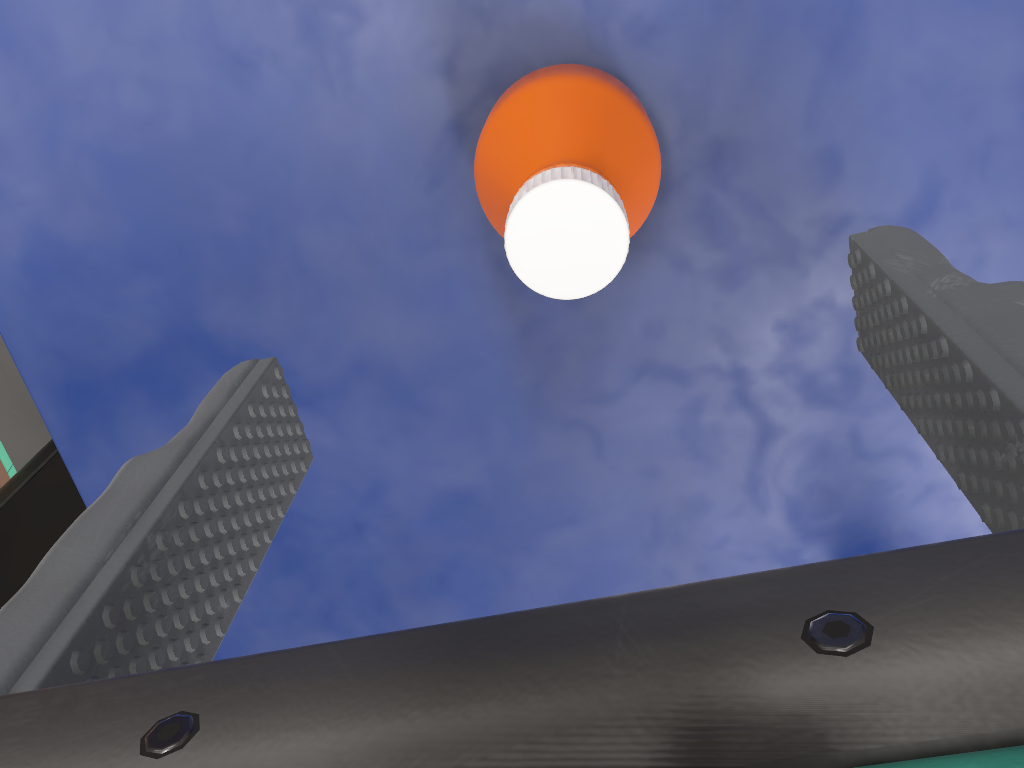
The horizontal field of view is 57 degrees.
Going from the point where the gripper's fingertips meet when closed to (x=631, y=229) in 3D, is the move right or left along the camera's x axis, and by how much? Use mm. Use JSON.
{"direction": "right", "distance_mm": 31}

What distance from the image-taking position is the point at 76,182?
0.381m

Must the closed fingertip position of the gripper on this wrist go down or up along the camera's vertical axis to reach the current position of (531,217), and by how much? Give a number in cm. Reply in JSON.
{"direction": "up", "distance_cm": 3.8}

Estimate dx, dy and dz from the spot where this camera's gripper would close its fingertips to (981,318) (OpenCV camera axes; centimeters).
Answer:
(5.3, -0.3, -5.8)

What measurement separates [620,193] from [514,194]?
3.8 cm

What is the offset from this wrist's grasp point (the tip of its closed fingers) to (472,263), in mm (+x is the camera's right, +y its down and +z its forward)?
(-26, -43, 201)

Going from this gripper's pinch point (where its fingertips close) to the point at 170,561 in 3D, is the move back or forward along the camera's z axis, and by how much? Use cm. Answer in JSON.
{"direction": "back", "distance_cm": 5.1}

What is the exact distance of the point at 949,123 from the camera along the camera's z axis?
354 millimetres

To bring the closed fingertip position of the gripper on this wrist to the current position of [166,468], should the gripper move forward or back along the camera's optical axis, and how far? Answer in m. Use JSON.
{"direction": "back", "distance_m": 0.037}

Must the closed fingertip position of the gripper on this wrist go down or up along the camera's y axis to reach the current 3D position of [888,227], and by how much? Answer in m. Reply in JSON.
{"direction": "up", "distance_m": 0.022}

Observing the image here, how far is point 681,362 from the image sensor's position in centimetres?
40.0

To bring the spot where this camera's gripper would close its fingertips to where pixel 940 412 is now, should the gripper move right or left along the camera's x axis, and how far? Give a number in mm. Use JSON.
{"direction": "right", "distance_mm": 52}

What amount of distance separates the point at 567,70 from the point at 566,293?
0.107 metres

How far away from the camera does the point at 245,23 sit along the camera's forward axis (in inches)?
13.87

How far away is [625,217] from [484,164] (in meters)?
0.079

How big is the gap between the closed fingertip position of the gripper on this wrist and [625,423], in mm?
232

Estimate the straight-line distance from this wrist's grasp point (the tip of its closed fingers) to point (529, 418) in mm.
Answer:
230

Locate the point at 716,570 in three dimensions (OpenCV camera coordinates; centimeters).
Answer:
(9.5, 8.7, 44.3)

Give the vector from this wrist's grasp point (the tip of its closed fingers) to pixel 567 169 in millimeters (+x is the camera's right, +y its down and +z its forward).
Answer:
(5, -53, 75)

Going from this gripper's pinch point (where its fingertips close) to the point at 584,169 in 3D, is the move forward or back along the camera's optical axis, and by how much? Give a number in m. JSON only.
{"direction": "forward", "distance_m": 0.077}
